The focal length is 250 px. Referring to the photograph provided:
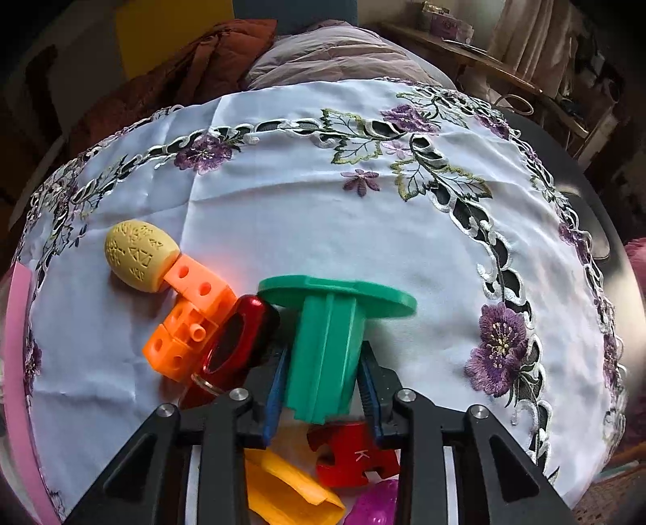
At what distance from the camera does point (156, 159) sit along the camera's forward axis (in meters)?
0.19

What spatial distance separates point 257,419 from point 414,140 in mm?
245

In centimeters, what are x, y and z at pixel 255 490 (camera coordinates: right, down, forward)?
(-3.1, 9.8, 8.4)

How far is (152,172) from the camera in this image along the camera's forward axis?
0.18 metres

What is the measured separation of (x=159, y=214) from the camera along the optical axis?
16.1 cm

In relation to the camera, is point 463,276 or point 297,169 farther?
point 297,169

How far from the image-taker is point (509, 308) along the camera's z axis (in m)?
0.13

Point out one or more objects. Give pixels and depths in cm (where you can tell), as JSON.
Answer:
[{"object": "red keyring fob", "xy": [238, 339]}, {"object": "embroidered white cloth", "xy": [323, 209], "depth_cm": 16.2}]

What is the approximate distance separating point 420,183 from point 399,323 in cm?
11.5

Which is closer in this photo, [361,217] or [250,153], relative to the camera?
[361,217]

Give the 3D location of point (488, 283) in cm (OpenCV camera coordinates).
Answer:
(11.2, 0.1, 14.0)

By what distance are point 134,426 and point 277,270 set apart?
0.14 metres

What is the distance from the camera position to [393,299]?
99mm

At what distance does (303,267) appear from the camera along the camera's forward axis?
145 millimetres

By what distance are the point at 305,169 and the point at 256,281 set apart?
0.316 ft

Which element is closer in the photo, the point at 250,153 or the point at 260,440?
the point at 260,440

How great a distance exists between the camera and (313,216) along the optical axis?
0.16 metres

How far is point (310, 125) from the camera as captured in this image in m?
0.20
